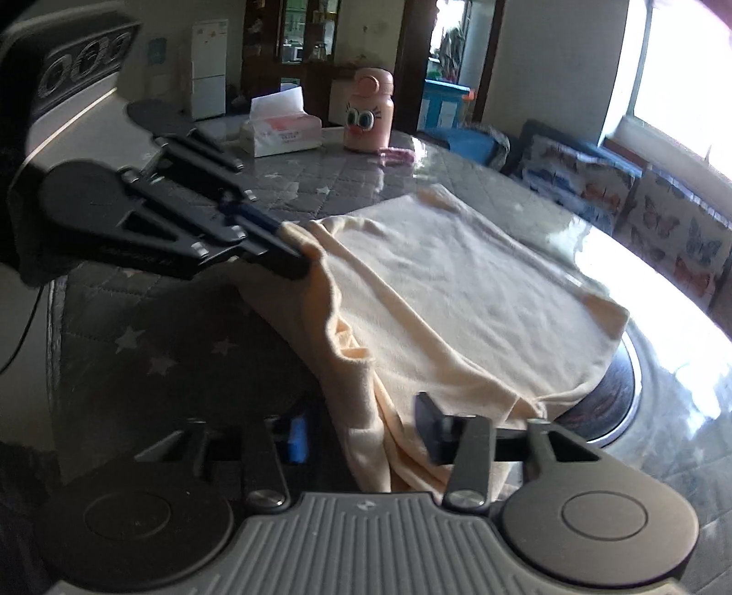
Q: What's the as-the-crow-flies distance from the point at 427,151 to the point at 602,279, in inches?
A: 16.7 inches.
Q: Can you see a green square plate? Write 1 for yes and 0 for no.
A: 0
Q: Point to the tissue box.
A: 284,131
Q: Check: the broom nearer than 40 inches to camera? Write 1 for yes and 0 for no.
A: Broom not found.
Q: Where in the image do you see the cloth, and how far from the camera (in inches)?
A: 435,284, 11.3 inches
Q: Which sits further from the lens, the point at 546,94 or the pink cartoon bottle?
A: The point at 546,94.
